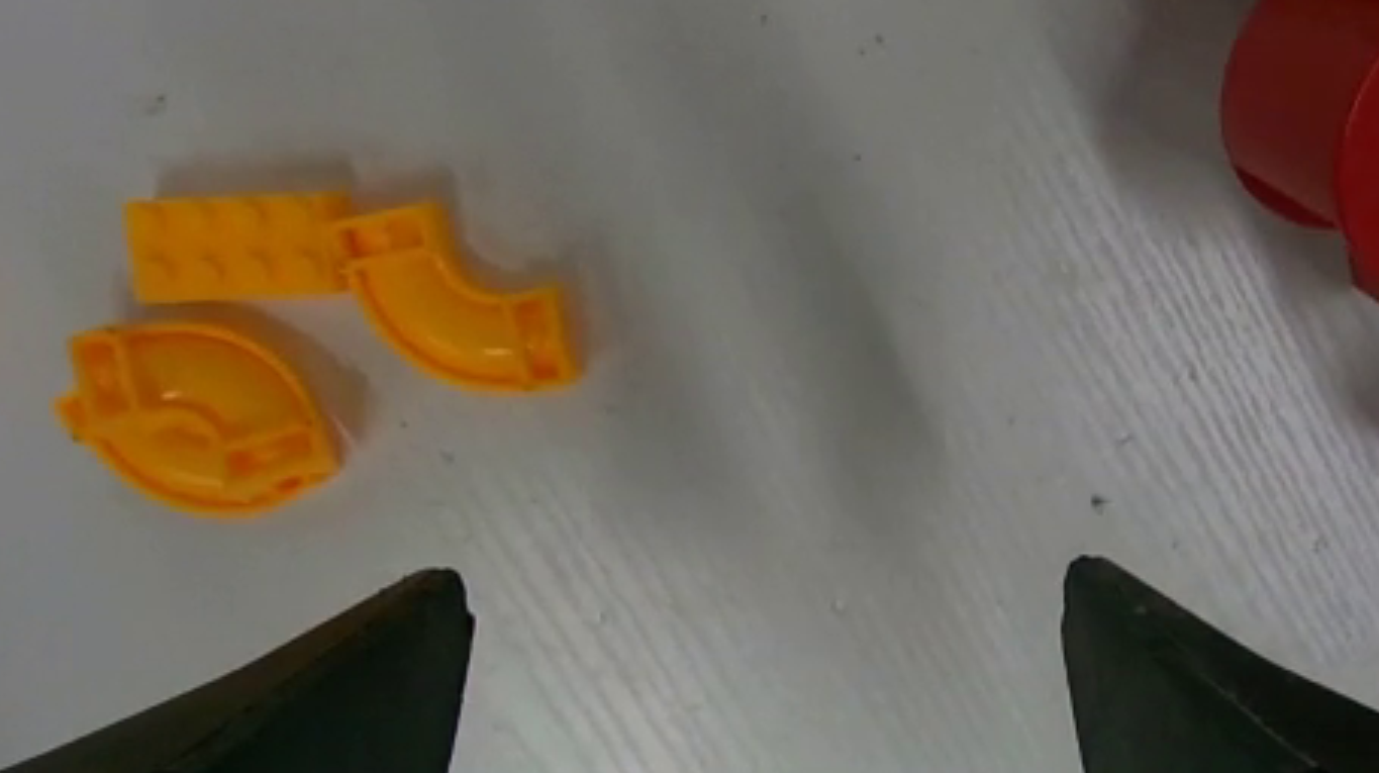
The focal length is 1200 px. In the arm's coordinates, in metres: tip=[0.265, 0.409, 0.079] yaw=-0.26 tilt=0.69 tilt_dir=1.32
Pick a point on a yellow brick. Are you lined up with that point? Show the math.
Yellow brick: pixel (204, 247)
Spot straight below the gripper: (775, 498)
Offset right in the image ≈ -0.087 m
Offset up in the image ≈ 0.042 m
Image right, in the arm's axes = (cos(yaw), sin(yaw)) = (cos(-0.26), sin(-0.26)) = (0.966, -0.257)
Image up, in the arm's axes = (-sin(yaw), cos(yaw)) = (0.257, 0.966)
Move = offset right × image right + offset up × image up = -0.087 × (0.966, -0.257) + 0.042 × (0.257, 0.966) = (-0.073, 0.063) m
New position = tip + move = (0.265, 0.409) + (-0.073, 0.063) = (0.192, 0.472) m
Length of the move = √((-0.073)² + 0.063²) = 0.096 m
Lined up (within 0.02 m)? 0.096 ≥ 0.02, so no
